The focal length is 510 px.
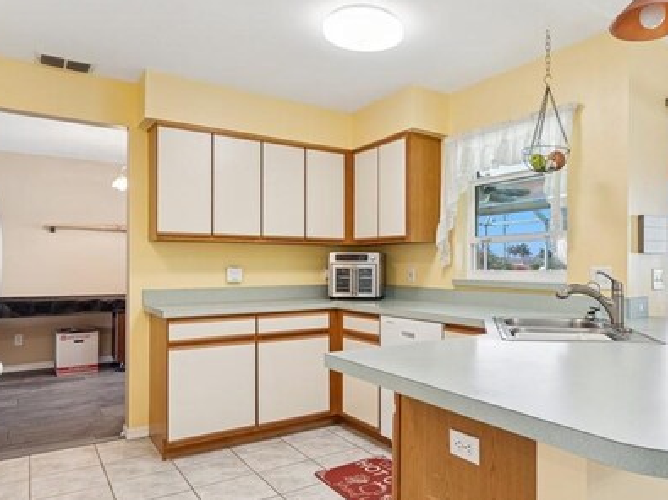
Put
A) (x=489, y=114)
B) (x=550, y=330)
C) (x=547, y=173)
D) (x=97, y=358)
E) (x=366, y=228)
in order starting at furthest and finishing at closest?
(x=97, y=358), (x=366, y=228), (x=489, y=114), (x=547, y=173), (x=550, y=330)

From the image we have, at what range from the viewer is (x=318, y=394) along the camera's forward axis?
12.3ft

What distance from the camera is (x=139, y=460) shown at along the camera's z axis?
3340mm

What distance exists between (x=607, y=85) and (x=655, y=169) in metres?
0.55

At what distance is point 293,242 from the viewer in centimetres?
407

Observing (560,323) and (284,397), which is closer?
(560,323)

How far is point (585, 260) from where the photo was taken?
2718 millimetres

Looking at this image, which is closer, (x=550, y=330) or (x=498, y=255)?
(x=550, y=330)

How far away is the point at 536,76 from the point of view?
3.04 m

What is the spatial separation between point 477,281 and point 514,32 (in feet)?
5.17

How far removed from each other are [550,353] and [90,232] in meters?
6.31

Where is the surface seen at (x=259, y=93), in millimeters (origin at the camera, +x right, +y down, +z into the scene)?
(-525, -1157, 3963)

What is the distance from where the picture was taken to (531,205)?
3.20m

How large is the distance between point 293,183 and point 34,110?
5.50ft

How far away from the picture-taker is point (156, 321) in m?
3.58

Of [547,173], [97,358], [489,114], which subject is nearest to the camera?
[547,173]

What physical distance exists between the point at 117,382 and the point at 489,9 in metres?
4.91

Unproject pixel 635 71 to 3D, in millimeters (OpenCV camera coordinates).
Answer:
(1605, -954, 2544)

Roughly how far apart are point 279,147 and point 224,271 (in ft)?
3.39

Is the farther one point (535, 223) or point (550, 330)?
point (535, 223)

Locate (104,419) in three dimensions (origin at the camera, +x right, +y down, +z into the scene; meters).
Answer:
(-1.74, 1.32, 4.24)

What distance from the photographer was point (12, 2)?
2.82 metres

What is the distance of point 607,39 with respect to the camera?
2.61m
